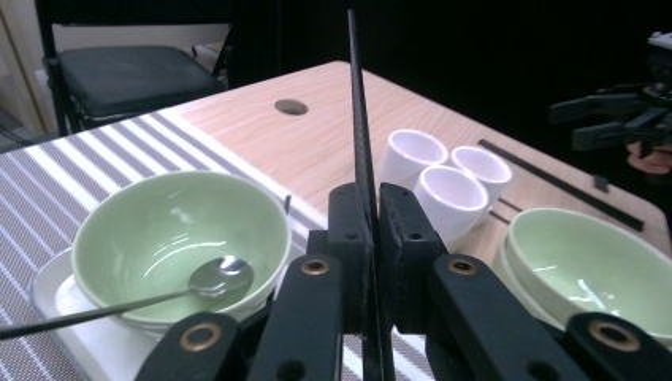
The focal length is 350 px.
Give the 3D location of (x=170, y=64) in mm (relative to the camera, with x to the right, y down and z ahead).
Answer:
(-507, -384, 1042)

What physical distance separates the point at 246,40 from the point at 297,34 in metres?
0.223

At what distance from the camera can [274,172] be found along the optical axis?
0.380 meters

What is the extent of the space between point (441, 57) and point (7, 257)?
47.42 inches

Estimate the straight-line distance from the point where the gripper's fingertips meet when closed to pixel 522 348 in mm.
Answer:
68

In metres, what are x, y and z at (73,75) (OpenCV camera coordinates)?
(-0.675, -0.295, 0.874)

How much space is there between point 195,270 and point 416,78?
3.834 feet

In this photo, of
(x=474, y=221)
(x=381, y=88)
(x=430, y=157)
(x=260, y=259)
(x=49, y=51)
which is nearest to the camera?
(x=260, y=259)

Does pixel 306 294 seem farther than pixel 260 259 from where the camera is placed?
No

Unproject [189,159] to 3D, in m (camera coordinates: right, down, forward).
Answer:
(-0.157, -0.033, 0.366)

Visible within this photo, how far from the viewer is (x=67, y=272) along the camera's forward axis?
0.240m

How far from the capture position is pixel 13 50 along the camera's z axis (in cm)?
110.6

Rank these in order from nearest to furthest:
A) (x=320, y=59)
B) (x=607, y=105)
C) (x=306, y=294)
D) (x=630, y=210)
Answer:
(x=306, y=294), (x=607, y=105), (x=630, y=210), (x=320, y=59)

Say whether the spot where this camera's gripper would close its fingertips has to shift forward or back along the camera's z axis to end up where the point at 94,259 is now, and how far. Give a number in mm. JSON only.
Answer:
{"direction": "forward", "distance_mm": 80}

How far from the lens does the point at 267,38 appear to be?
59.29 inches

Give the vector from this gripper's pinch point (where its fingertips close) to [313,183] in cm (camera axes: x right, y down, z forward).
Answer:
(-3.6, -1.5, 26.6)

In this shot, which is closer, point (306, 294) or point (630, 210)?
point (306, 294)

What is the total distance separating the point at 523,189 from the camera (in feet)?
1.536

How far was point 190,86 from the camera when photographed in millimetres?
963

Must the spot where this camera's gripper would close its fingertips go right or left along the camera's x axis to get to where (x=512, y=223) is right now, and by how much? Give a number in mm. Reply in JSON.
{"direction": "right", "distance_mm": 128}

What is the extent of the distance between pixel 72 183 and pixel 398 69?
1.167 meters

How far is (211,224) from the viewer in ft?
0.872

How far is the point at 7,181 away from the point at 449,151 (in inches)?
19.68

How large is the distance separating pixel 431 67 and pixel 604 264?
1.039m

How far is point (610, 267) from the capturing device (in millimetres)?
287

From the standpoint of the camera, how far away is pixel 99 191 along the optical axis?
1.008 ft

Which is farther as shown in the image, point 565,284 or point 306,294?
point 565,284
